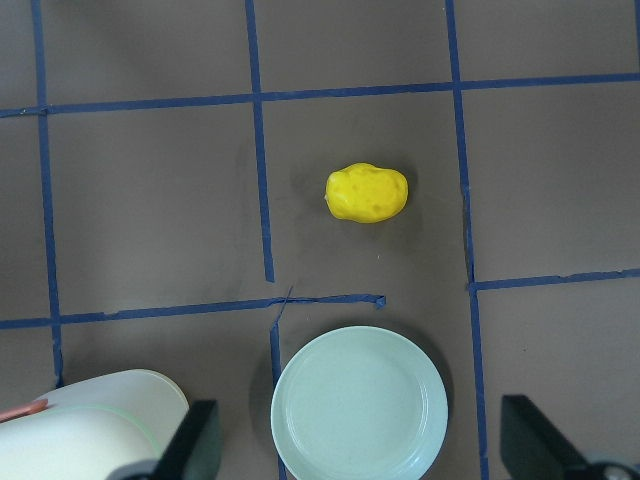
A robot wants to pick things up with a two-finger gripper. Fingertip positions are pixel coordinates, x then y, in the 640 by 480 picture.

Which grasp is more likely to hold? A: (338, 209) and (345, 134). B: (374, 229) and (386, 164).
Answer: B

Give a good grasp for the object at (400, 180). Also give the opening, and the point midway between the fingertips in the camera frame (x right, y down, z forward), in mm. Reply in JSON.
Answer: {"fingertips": [[362, 231], [368, 156]], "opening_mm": 84, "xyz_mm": [44, -48, 519]}

